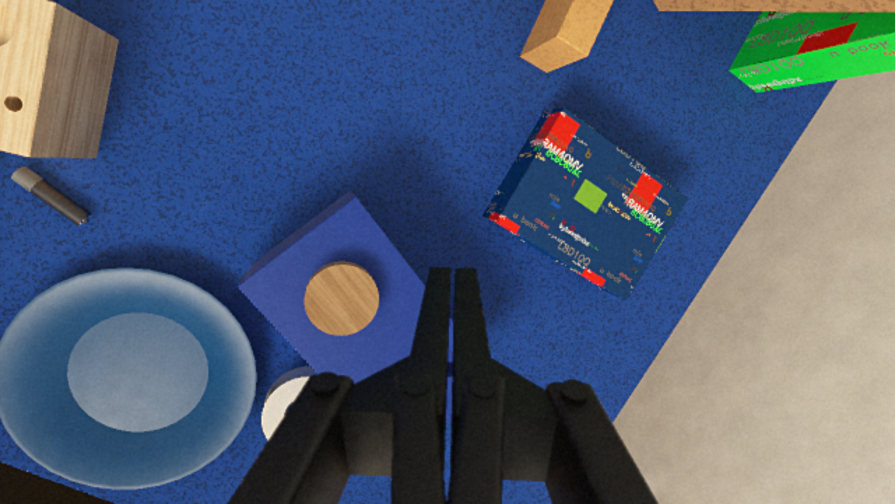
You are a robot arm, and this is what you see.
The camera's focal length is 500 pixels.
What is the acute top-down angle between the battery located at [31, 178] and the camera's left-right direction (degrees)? 43
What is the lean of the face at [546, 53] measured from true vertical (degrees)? 0
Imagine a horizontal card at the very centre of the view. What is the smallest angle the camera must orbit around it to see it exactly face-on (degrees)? 17
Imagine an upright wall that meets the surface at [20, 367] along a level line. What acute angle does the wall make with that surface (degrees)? 65
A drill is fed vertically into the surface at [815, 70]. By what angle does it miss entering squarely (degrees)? 90
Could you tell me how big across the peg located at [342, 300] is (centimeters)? 4.2
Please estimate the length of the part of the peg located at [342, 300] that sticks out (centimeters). 1.0
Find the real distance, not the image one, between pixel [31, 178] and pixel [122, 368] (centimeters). 13.1
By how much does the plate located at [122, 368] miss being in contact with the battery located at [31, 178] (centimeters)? 3.0
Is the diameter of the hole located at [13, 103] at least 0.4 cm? yes
